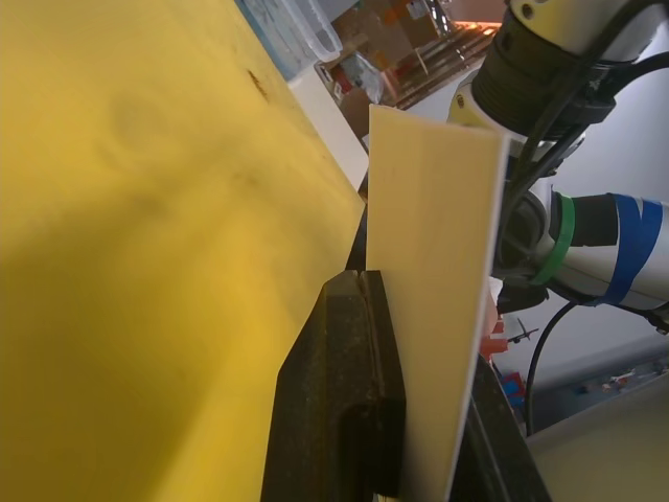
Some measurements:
I'm wondering how far the spot at [64, 226] is from the spot at [355, 339]. In centimetres, please.
12.4
What's the distance to the spot at [530, 221] from the camera position in centimetres?
25.2
Which is at a greater distance from the camera, the spot at [124, 250] or the spot at [389, 276]?
spot at [124, 250]
Give the 3D distance separating the spot at [172, 207] and the spot at [389, 276]. In centimetres, please.
15.0
Could you check which is nearer to the camera, the spot at [172, 207] or the spot at [289, 299]?
spot at [172, 207]
